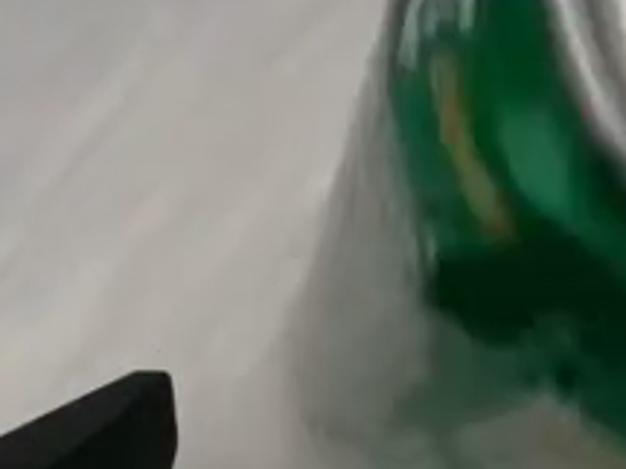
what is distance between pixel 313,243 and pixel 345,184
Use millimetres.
14 millimeters
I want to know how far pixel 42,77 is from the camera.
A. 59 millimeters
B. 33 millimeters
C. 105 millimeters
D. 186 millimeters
D.
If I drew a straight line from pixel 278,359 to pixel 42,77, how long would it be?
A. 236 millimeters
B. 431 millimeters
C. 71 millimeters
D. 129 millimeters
C.
